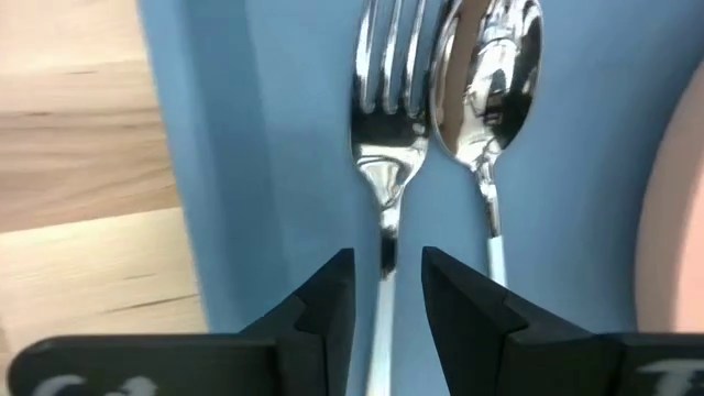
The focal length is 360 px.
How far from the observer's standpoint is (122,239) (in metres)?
0.10

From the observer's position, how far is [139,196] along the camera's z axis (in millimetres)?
103

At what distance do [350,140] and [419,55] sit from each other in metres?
0.03

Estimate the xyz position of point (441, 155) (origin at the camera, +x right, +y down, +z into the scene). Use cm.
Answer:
(2.8, -1.5, 11.4)

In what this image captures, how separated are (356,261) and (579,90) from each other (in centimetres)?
9.2

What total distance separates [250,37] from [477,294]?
8.9cm

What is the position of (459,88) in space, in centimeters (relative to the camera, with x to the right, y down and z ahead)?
(3.1, -3.4, 10.6)

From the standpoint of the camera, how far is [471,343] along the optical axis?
71 mm

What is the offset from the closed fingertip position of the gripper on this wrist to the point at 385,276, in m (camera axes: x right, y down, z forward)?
(0.000, 0.006, 0.008)

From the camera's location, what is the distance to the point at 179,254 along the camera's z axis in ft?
0.35

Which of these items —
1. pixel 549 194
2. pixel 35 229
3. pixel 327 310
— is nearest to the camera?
pixel 327 310

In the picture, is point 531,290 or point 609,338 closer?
point 609,338

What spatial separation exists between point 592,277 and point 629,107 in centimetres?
6.1

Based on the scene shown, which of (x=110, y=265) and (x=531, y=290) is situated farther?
(x=531, y=290)

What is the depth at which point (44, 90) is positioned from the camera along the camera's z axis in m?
0.09

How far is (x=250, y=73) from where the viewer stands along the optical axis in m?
0.10

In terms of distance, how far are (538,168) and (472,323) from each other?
0.07m

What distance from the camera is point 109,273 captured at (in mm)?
107

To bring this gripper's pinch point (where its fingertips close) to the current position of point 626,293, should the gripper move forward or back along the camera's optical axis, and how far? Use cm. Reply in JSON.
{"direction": "forward", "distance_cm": 2.4}

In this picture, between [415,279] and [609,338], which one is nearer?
[609,338]

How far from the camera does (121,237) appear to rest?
0.344 feet

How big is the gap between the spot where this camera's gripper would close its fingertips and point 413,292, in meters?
0.02

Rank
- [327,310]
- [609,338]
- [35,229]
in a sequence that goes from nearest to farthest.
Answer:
[609,338] < [327,310] < [35,229]

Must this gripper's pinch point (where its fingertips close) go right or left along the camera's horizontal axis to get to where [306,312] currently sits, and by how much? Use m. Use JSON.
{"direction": "left", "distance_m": 0.019}

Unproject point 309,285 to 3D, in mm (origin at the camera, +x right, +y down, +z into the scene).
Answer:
(-10, 18, 78)

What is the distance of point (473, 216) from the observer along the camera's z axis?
120 mm

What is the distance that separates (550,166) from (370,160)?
6.3 centimetres
